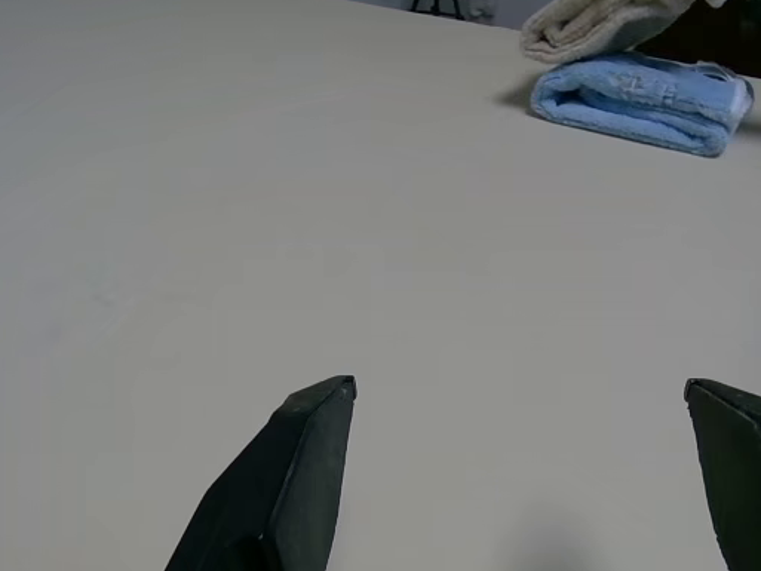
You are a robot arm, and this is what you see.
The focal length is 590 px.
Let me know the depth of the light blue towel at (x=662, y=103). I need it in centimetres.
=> ~49.9 centimetres.
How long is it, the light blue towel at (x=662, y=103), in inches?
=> ~6.9 inches.
